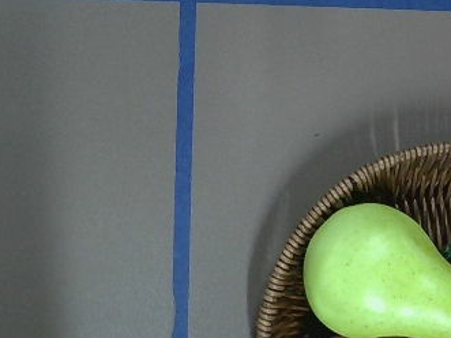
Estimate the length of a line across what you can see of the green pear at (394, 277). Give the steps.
Actual size ≈ 6.2 cm
Endpoints: (393, 335), (397, 210)
Apparent size = √((397 - 393)² + (335 - 210)²) = 125 px
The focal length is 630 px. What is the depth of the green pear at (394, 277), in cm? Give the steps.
Depth = focal length × actual size / apparent size = 630 × 6.2 / 125 = 31.2 cm
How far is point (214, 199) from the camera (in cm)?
37.9
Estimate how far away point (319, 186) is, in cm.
38.4
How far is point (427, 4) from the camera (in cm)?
38.8
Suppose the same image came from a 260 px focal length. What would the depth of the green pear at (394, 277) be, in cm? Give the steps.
Depth = focal length × actual size / apparent size = 260 × 6.2 / 125 = 12.9 cm
